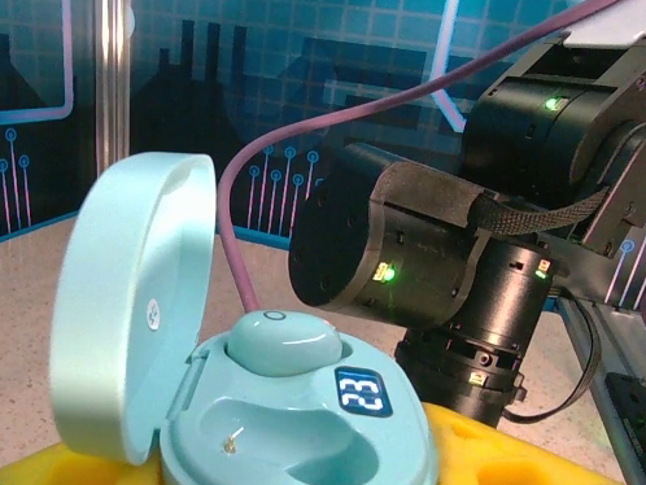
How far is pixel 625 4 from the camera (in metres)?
0.239

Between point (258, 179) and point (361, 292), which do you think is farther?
point (258, 179)

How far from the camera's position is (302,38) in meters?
0.724

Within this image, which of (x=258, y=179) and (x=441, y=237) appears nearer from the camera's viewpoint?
(x=441, y=237)

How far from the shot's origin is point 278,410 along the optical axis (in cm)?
7.4

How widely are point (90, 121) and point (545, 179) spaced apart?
764 millimetres

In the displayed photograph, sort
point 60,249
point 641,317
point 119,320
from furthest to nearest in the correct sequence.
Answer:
point 641,317, point 60,249, point 119,320

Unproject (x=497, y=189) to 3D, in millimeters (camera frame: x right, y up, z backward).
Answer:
(83, 25, -248)

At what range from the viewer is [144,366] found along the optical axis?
7.2 cm

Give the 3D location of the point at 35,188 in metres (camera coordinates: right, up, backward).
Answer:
(-0.421, 0.079, -0.713)

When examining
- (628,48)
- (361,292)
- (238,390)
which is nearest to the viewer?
(238,390)

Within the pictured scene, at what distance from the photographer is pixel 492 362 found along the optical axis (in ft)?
0.764

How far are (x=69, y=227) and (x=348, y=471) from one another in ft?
2.427

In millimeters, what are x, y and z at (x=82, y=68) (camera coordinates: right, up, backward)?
(-370, 268, -755)

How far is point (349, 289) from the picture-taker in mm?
188

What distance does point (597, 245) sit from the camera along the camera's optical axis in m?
0.213

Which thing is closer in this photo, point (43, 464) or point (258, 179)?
point (43, 464)

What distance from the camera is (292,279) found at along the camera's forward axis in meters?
0.223

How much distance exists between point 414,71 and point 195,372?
68.5 centimetres

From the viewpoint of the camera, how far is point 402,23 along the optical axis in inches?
27.04

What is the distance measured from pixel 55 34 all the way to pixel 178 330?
761 millimetres

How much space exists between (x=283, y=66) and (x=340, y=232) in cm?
60.4

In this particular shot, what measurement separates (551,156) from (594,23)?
0.079 metres
